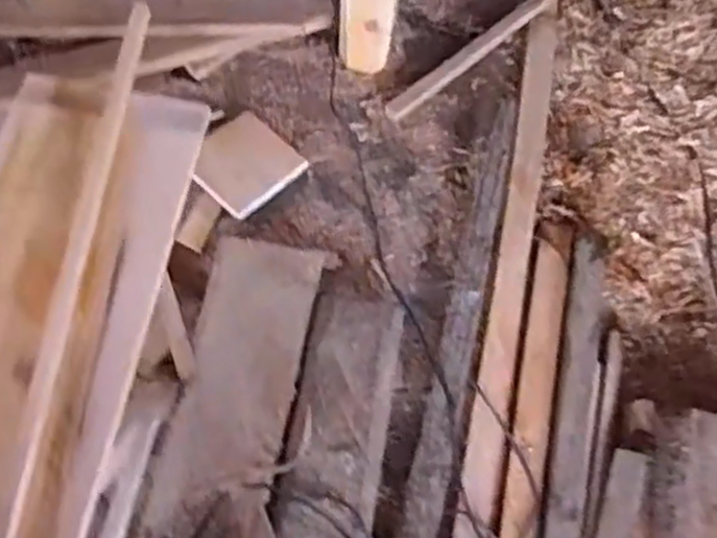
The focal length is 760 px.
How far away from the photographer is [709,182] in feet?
5.44

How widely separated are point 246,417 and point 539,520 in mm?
546

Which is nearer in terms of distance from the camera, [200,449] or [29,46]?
[200,449]

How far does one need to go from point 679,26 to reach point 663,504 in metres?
1.07

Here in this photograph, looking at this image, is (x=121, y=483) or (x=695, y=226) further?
(x=695, y=226)

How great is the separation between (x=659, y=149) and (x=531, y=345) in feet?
1.73

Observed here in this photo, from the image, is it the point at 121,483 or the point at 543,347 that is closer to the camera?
the point at 121,483

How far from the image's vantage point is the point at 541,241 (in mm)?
1565

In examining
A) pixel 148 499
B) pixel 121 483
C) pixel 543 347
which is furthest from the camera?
pixel 543 347

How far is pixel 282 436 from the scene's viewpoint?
1.37 metres

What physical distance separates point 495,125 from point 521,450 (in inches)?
26.76

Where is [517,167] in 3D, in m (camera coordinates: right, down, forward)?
(0.331, -0.214, 1.637)

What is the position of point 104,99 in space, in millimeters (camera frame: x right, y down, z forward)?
(-255, -170, 746)

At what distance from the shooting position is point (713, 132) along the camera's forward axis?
1.69 metres

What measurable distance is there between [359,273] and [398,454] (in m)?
0.36

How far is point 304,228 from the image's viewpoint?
1.56 metres

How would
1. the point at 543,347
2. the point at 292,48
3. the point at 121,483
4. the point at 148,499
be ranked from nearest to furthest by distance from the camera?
the point at 121,483 → the point at 148,499 → the point at 543,347 → the point at 292,48

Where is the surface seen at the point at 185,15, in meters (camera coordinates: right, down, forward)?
(-0.386, -0.564, 1.658)

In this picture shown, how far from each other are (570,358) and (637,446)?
195 mm

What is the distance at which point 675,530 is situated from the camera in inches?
52.50

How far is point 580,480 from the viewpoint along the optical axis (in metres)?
1.39

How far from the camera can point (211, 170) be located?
1539 millimetres

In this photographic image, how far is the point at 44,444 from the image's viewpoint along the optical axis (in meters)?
0.64
